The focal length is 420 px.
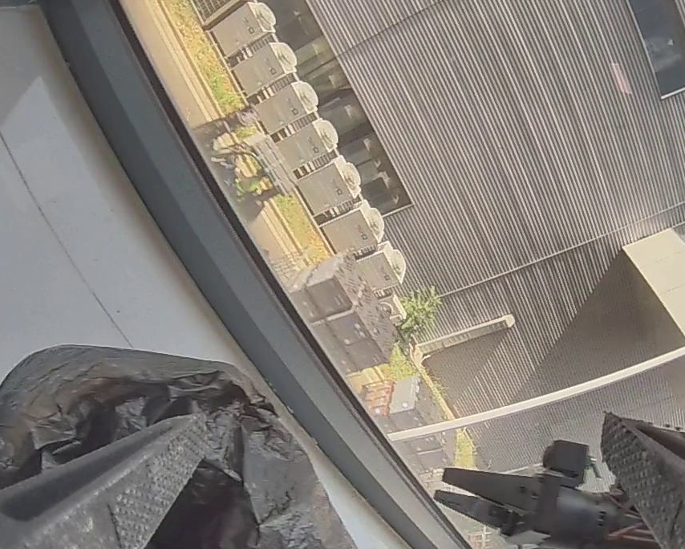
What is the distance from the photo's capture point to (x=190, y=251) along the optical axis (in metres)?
0.554

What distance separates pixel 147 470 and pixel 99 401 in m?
0.138

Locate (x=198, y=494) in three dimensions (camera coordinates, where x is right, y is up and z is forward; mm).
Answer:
(-97, -147, 260)

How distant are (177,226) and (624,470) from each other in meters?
0.551

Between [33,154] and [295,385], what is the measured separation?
1.531 feet

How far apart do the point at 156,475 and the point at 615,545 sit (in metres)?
0.370

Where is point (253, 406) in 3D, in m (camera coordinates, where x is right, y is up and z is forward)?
(-0.058, -0.087, 0.270)

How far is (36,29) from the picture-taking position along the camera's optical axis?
42.5 centimetres

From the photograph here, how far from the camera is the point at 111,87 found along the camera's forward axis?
467 mm

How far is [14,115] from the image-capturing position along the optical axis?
1.282 ft

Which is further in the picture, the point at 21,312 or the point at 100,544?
the point at 21,312

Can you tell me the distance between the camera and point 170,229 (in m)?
0.544

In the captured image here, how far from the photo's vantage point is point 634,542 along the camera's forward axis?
0.863 feet

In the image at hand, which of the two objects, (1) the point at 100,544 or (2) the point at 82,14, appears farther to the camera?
(2) the point at 82,14

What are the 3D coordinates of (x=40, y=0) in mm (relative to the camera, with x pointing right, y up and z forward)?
(-419, 347, 421)

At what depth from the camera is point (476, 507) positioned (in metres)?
0.322

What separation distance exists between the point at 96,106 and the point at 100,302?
255 mm

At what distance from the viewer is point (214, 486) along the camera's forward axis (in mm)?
257

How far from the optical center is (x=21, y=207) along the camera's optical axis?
1.263ft

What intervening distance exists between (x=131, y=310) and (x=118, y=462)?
0.467 metres
